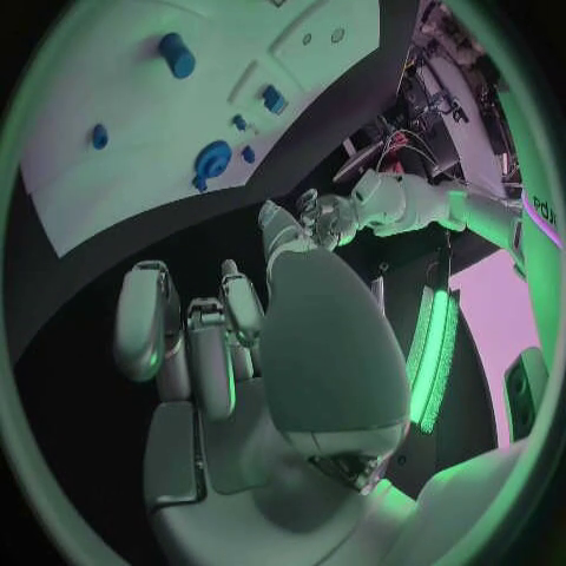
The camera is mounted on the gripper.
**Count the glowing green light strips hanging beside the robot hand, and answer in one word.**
One

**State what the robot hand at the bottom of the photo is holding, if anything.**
Nothing that can be seen

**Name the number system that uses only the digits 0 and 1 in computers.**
Binary

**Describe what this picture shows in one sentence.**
A fisheye view shows a pale robotic hand in front of a light-coloured board with blue parts on it, with another robot arm and a glowing green strip nearby.

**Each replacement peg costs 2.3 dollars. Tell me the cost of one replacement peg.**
2.3 dollars

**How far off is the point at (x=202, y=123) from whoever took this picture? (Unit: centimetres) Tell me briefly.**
About 14.3 cm.

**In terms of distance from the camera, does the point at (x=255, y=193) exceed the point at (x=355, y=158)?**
nope

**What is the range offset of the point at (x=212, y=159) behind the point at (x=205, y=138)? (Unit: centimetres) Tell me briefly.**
3.0 cm.

